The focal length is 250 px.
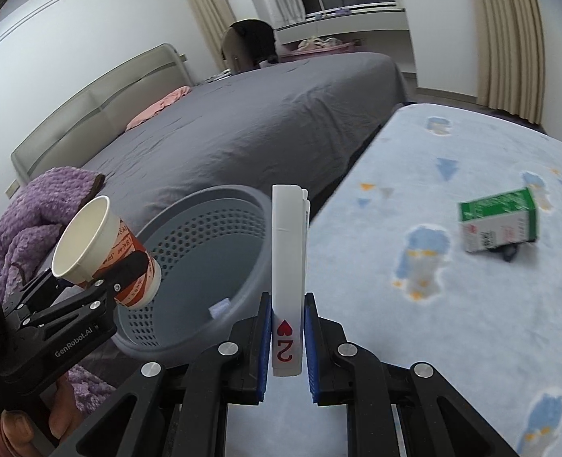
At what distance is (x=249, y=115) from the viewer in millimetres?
576

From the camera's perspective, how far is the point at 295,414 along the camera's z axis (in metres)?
0.142

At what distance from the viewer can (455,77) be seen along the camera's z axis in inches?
50.23

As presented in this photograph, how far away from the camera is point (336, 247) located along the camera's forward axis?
23.9 centimetres

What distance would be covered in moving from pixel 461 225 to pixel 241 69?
2.198 metres

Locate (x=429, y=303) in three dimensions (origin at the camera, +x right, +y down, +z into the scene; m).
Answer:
(0.121, 0.059, 0.169)

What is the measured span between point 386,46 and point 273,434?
2.809 metres

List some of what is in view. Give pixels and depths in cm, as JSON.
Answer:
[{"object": "blue patterned mat", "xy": [466, 313], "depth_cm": 14.9}, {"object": "slim white card box", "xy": [287, 261], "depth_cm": 10.5}]

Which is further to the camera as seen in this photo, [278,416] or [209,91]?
[209,91]

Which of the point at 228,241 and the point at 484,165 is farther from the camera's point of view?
the point at 228,241

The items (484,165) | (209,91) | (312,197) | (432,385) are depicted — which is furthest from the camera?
(209,91)

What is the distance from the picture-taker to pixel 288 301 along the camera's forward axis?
0.344 feet

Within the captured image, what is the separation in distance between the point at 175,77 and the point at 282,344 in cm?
265.4

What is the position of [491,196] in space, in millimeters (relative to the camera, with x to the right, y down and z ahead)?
(187, -33, 160)

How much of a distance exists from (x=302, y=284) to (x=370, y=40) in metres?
2.798

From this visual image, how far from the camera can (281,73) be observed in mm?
932

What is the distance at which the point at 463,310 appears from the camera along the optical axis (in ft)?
0.500

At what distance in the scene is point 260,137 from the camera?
1.761 feet
